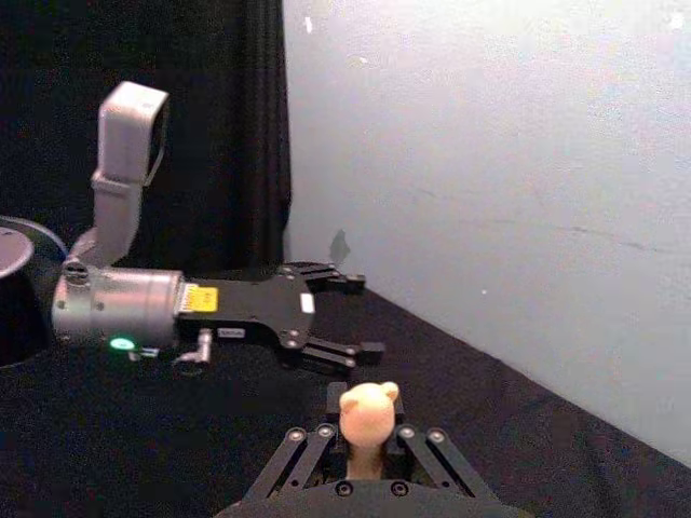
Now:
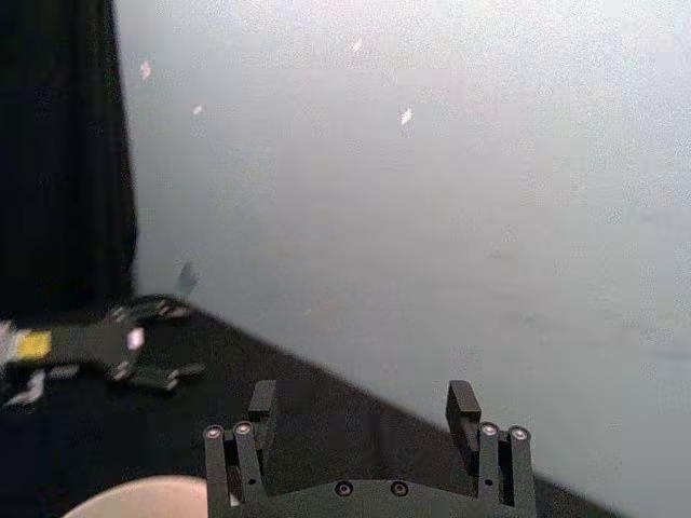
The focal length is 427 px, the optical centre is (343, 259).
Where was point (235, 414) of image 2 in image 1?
[403, 402]
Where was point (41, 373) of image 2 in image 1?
[208, 333]
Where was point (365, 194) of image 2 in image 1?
[585, 142]
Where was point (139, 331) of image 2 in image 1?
[310, 295]
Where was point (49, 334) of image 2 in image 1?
[216, 290]
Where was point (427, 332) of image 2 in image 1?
[673, 331]
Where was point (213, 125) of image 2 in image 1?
[379, 76]
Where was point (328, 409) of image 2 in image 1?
[517, 412]
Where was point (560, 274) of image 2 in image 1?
out of view
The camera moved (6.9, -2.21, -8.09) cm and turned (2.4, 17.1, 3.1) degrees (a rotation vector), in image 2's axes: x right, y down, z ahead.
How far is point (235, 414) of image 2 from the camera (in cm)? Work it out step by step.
Same point in image 1: (403, 402)
Lens distortion: small
Corrected for the turn = (403, 402) rotated by (-2.4, -17.1, -3.1) degrees = (283, 422)
Disparity in x = 283 - 235 = 48 px
Pixels from centre = 283 - 343 = -60 px
Depth = (focal length * move right - pixels from centre * move ahead) / disparity = (427 * 6.9 - (-60) * (-8.09)) / 48 = (2946.3 - 485.4) / 48 = 2460.9 / 48 = 51.3 cm
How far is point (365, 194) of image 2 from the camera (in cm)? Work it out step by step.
Same point in image 1: (585, 142)
Lens distortion: small
Corrected for the turn = (585, 142) rotated by (-2.4, -17.1, -3.1) degrees = (431, 164)
Disparity in x = 431 - 365 = 66 px
Pixels from centre = 431 - 343 = 88 px
Depth = (focal length * move right - pixels from centre * move ahead) / disparity = (427 * 6.9 - 88 * (-8.09)) / 66 = (2946.3 - (-711.92)) / 66 = 3658.22 / 66 = 55.4 cm
